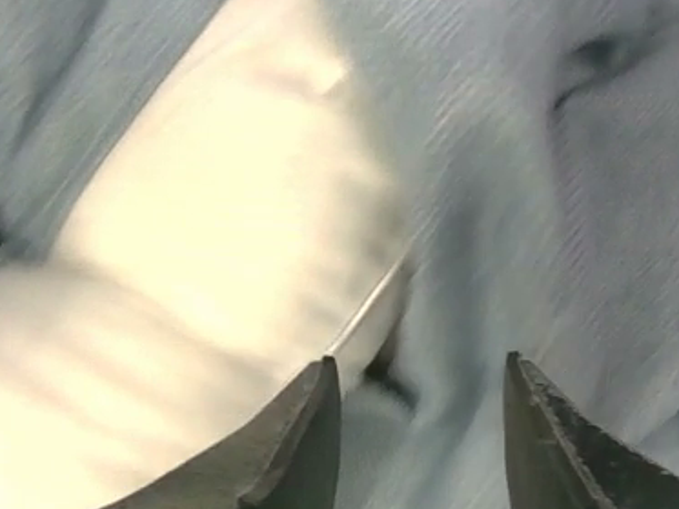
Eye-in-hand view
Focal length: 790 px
Of the point at 627,468 and the point at 31,386, the one sitting further away is the point at 31,386.
The range from the camera to the point at 361,411 is 11.3 inches.
From the viewpoint, the point at 222,433 is farther than the point at 326,9 by approximately 1.2 inches.
In this photo, of the point at 359,413 and the point at 233,446, the more distant one is the point at 359,413.
